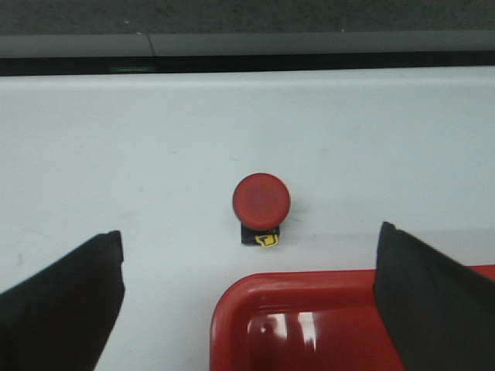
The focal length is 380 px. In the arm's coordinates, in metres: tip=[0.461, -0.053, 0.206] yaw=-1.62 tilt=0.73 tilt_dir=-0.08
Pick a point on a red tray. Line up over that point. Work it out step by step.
Red tray: pixel (233, 310)
Spot straight below the gripper: (232, 300)
Offset right in the picture ≈ 0.001 m
Offset up in the picture ≈ -0.006 m
Picture right, in the arm's axes = (cos(yaw), sin(yaw)) = (cos(-1.62), sin(-1.62)) = (-0.049, -0.999)
Picture up, in the arm's axes = (-sin(yaw), cos(yaw)) = (0.999, -0.049)
Move = offset right × picture right + offset up × picture up = 0.001 × (-0.049, -0.999) + (-0.006) × (0.999, -0.049) = (-0.006, -0.001) m
Goal = tip + move = (0.461, -0.053) + (-0.006, -0.001) = (0.455, -0.054) m
Length of the move = √((-0.006)² + (-0.001)²) = 0.006 m
Lined up before the move (within 0.02 m)? 0.006 < 0.02, so yes
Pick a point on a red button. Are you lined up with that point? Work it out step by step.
Red button: pixel (262, 201)
Spot straight below the gripper: (232, 300)
Offset right in the picture ≈ 0.015 m
Offset up in the picture ≈ 0.057 m
Picture right, in the arm's axes = (cos(yaw), sin(yaw)) = (cos(-1.62), sin(-1.62)) = (-0.049, -0.999)
Picture up, in the arm's axes = (-sin(yaw), cos(yaw)) = (0.999, -0.049)
Move = offset right × picture right + offset up × picture up = 0.015 × (-0.049, -0.999) + 0.057 × (0.999, -0.049) = (0.056, -0.018) m
Goal = tip + move = (0.461, -0.053) + (0.056, -0.018) = (0.517, -0.071) m
Length of the move = √(0.056² + (-0.018)²) = 0.059 m
Lined up (within 0.02 m)? 0.059 ≥ 0.02, so no
